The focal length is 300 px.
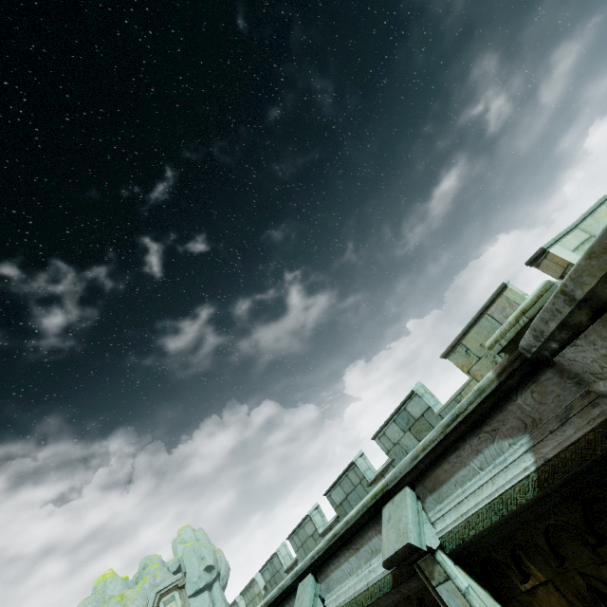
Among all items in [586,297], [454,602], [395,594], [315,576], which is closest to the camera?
[586,297]

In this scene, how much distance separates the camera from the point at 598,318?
6.79 feet

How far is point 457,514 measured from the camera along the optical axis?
13.3 feet

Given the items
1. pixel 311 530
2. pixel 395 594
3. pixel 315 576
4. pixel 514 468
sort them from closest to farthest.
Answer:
pixel 514 468, pixel 395 594, pixel 315 576, pixel 311 530

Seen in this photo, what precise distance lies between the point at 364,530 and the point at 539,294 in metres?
4.85

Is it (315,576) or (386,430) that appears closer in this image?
(315,576)

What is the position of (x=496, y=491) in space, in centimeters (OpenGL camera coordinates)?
(232, -226, -364)

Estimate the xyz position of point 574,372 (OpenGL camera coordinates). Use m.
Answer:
(2.79, -0.71, -3.13)

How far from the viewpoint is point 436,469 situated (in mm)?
4359

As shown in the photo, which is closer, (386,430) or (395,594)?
(395,594)

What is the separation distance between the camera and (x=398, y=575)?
464cm

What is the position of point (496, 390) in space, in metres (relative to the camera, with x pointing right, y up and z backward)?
(2.33, -1.05, -3.66)

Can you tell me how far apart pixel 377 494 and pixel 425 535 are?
3.07 ft

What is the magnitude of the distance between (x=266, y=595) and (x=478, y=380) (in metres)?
15.3

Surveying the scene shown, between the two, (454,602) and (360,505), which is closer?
(454,602)

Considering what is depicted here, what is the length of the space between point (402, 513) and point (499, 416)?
2003mm

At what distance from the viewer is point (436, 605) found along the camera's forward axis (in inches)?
177

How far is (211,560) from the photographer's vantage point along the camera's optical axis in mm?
40000

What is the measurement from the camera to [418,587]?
463 cm

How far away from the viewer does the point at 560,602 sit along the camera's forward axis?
348cm

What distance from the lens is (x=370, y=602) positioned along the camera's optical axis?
5066 mm

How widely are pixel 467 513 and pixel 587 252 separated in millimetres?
3687

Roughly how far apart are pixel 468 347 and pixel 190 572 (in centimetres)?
4922
